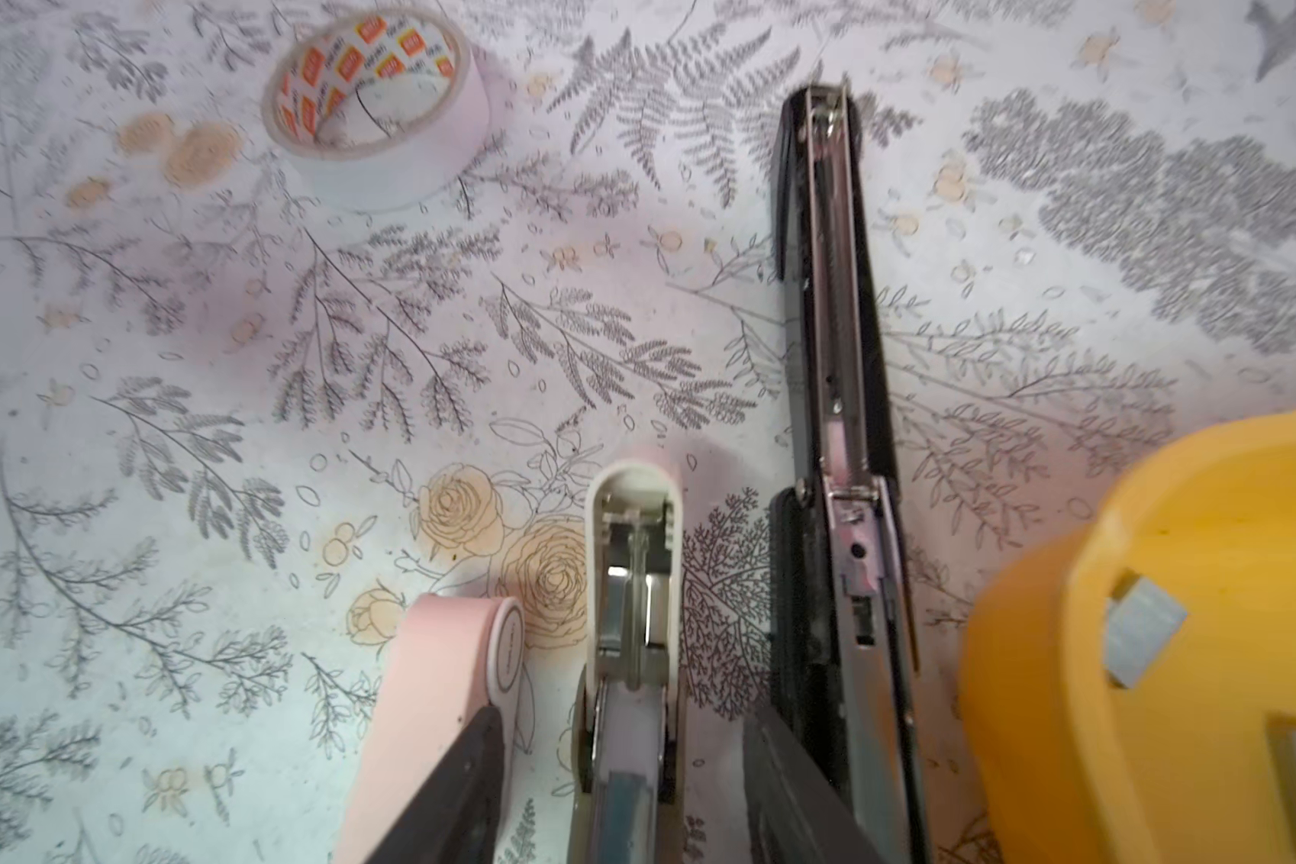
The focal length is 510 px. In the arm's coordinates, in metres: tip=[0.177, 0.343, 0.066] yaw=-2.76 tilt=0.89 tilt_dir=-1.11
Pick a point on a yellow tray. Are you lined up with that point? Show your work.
Yellow tray: at (1139, 820)
Where the gripper would land if lowered straight down: (630, 726)
Offset right in the image ≈ 0.078 m
Offset up in the image ≈ -0.010 m
Image right, in the arm's axes = (cos(yaw), sin(yaw)) = (cos(-2.76), sin(-2.76)) = (-0.928, -0.372)
Image up, in the arm's axes = (-sin(yaw), cos(yaw)) = (0.372, -0.928)
Move = offset right · image right + offset up · image up = 0.078 · (-0.928, -0.372) + (-0.010) · (0.372, -0.928) = (-0.076, -0.020) m
Target = tip + move = (0.177, 0.343) + (-0.076, -0.020) = (0.101, 0.323) m
Length of the move = √((-0.076)² + (-0.020)²) = 0.079 m
Lined up (within 0.02 m)? 0.079 ≥ 0.02, so no
